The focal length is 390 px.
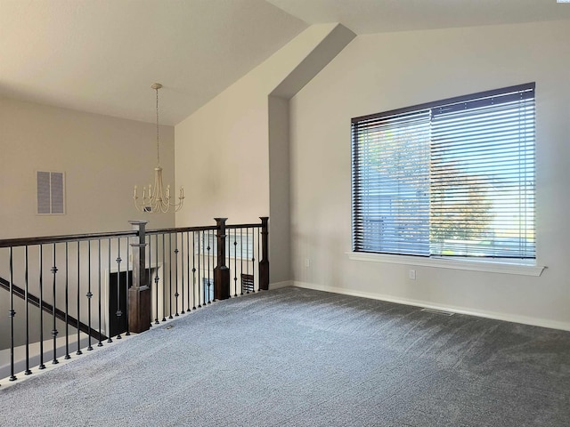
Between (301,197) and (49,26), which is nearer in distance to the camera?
(49,26)

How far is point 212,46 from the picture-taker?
483 centimetres

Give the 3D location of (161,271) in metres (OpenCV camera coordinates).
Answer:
(-2.19, 1.04, 6.99)

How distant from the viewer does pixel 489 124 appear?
399 centimetres

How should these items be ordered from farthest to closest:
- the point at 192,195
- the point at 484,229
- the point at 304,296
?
the point at 192,195 → the point at 304,296 → the point at 484,229

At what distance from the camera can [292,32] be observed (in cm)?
488

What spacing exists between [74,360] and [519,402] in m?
2.96

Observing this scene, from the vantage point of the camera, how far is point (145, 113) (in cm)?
639

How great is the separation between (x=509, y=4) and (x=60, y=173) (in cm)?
578

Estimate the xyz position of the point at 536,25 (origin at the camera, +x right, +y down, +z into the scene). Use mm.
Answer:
(2352, -1761, 3684)

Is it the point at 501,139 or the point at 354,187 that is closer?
the point at 501,139

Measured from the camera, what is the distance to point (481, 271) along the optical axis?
4.03 meters

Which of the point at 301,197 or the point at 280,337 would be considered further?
the point at 301,197

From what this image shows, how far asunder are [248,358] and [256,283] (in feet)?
9.36

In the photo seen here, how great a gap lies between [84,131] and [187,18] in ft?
9.10

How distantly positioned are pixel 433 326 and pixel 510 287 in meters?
0.90

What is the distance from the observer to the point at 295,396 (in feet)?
7.63

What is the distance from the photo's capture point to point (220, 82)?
19.1 ft

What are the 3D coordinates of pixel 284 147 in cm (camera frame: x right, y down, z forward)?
(-1, -96, 568)

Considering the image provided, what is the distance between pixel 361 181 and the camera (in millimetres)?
5031

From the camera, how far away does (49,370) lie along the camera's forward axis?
272 centimetres

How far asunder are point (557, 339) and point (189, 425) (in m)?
3.05

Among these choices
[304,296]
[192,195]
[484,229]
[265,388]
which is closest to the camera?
[265,388]
